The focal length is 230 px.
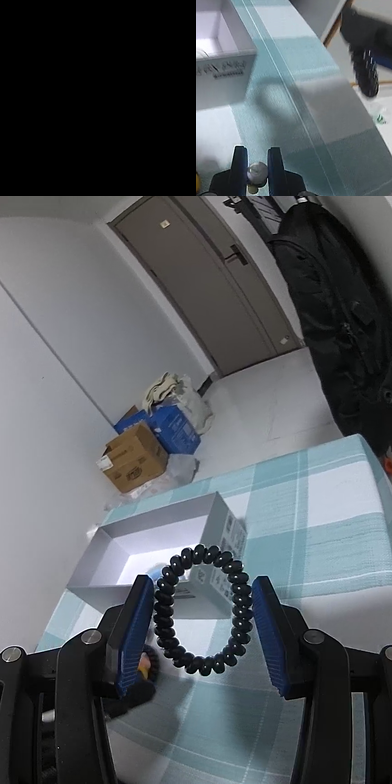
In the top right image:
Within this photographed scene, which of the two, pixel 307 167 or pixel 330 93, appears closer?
pixel 307 167

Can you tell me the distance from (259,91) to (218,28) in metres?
0.086

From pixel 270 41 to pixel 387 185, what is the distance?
20.8 cm

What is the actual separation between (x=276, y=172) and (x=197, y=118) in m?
0.114

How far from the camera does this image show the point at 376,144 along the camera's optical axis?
22.6 centimetres

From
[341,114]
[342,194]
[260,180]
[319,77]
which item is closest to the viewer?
[260,180]

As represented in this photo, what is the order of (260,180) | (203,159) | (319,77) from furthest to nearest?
(319,77) > (203,159) > (260,180)

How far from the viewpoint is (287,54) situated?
265mm

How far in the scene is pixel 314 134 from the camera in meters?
0.208

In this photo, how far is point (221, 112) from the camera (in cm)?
18.9

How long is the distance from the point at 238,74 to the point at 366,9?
0.408 meters

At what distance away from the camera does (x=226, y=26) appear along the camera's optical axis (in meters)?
0.209

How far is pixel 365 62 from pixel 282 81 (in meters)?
0.130

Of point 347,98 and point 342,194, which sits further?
point 347,98

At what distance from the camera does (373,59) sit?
4.62 inches

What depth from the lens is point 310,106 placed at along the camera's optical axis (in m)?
0.228

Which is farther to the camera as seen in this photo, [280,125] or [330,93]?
[330,93]

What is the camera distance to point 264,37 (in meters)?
0.272

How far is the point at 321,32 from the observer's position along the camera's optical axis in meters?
0.495

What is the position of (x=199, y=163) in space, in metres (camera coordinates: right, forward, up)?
(-0.070, 0.156, -0.050)

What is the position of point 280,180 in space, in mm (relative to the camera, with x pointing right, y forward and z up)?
(-5, 87, -33)

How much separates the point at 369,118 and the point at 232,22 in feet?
0.576

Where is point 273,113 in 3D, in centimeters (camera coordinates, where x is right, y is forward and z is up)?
(-1.9, 20.7, -1.5)
